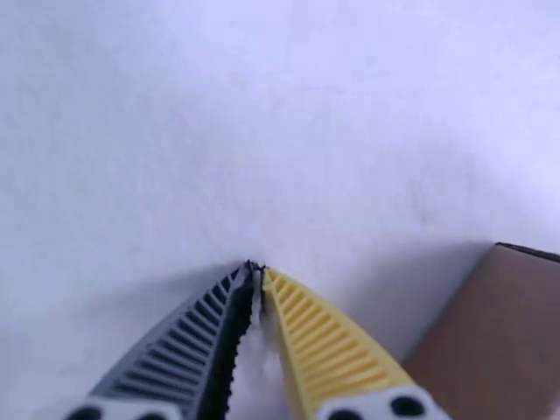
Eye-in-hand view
So how far away from us is the cardboard box at (499, 332) in this picture?
A: 0.123 m B: 0.064 m C: 0.034 m
A
Depth-wise, which is further back, point (199, 370) or point (10, 120)?
A: point (10, 120) B: point (199, 370)
A
the camera and point (291, 87) more than 0.2 m apart?
A: No B: Yes
A
Depth estimate for point (178, 216), please.
A: 0.291 m B: 0.138 m
B
Can you tell how far point (338, 208) is from the camera?
A: 0.244 m B: 0.083 m C: 0.142 m
C
What's the camera depth reading for point (45, 190)?
A: 0.132 m B: 0.468 m C: 0.070 m D: 0.249 m
A
In this picture, how far from the camera is point (122, 133)?
A: 0.217 m B: 0.358 m C: 0.132 m D: 0.591 m
C
